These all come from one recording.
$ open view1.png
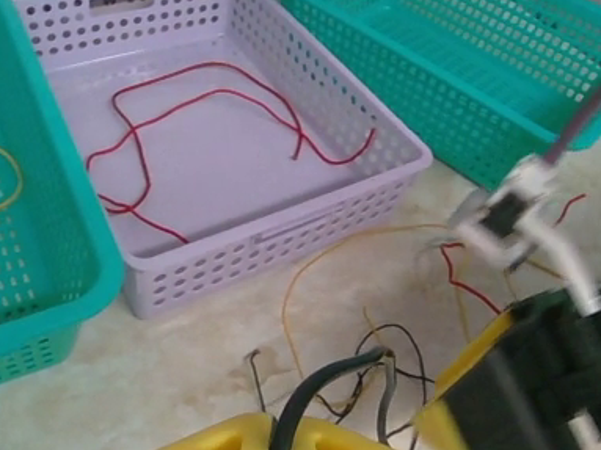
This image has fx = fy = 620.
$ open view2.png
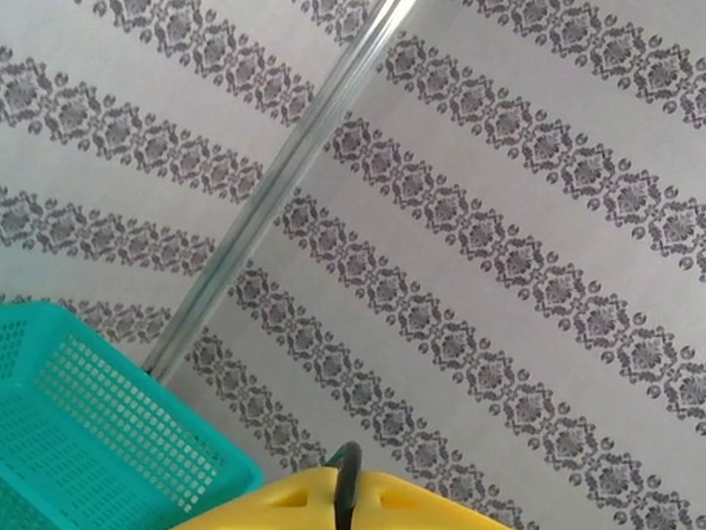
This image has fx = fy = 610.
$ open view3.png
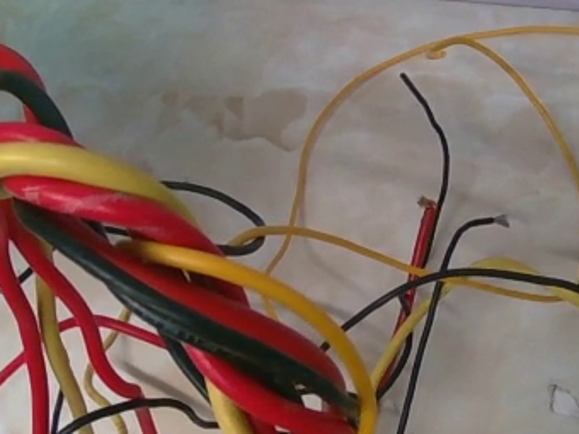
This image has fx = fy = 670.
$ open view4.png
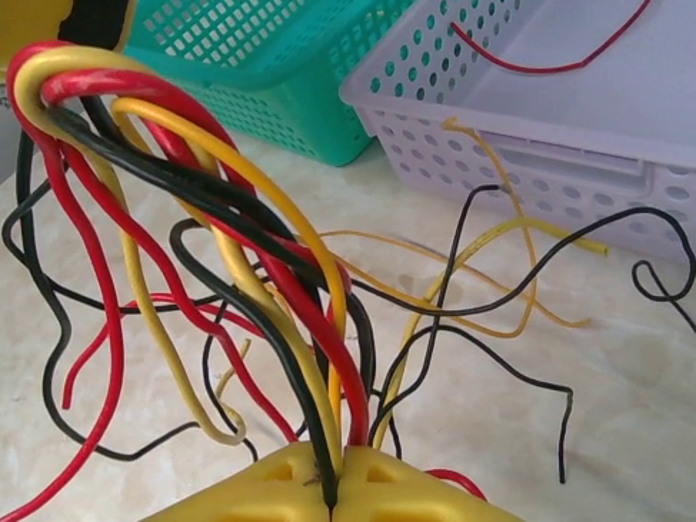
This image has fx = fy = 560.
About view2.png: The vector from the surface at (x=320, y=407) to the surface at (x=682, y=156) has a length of 552 mm.
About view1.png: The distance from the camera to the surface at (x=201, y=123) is 588 mm.
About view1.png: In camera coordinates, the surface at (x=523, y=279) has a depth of 527 mm.
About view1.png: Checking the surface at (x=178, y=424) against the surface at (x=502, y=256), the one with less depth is the surface at (x=502, y=256).
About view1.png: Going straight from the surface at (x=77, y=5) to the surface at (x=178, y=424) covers 403 mm.
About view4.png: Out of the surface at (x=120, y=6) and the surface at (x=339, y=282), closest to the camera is the surface at (x=339, y=282).
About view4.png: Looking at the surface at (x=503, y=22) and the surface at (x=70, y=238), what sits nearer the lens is the surface at (x=503, y=22).
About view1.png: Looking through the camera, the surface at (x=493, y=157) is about 552 mm away.
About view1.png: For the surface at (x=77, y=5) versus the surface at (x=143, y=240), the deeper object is the surface at (x=77, y=5).
